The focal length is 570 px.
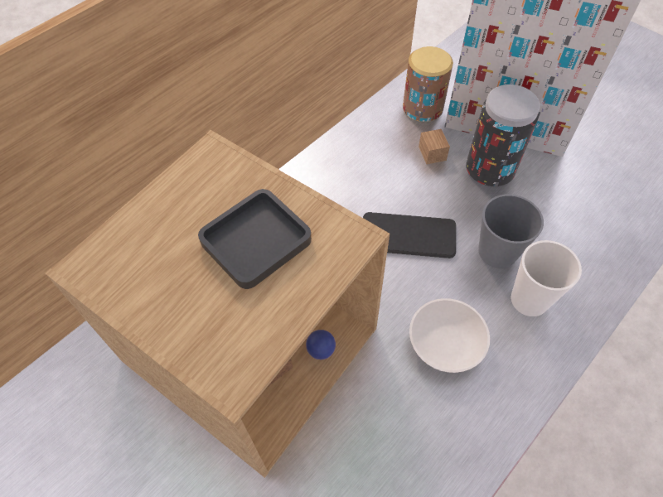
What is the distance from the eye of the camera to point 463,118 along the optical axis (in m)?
0.972

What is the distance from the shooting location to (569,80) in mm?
843

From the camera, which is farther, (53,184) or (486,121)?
(53,184)

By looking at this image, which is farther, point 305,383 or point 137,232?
point 305,383

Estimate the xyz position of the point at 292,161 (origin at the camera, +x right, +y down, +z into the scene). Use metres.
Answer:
(-0.067, -0.149, 0.966)

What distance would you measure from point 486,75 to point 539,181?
0.196 metres

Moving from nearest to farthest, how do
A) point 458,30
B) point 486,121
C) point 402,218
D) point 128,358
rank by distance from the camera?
point 128,358
point 486,121
point 402,218
point 458,30

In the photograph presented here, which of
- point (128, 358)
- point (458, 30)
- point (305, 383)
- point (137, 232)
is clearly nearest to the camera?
point (137, 232)

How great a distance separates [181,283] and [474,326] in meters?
0.417

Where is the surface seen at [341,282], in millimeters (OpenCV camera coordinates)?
(9, 33, 564)

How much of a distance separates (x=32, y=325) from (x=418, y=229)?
82.0 cm

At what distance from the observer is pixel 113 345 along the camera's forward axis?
26.31 inches

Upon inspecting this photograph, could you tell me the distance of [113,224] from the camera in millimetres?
605

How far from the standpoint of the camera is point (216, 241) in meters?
0.588

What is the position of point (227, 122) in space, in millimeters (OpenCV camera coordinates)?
(-228, -277, 1241)

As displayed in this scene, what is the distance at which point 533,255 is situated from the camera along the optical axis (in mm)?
773

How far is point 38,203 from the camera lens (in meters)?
0.989

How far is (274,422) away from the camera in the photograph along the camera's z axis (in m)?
0.721

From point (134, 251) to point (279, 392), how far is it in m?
0.278

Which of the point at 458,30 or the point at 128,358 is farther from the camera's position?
the point at 458,30

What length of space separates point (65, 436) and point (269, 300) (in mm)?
376

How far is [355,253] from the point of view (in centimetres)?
58.2
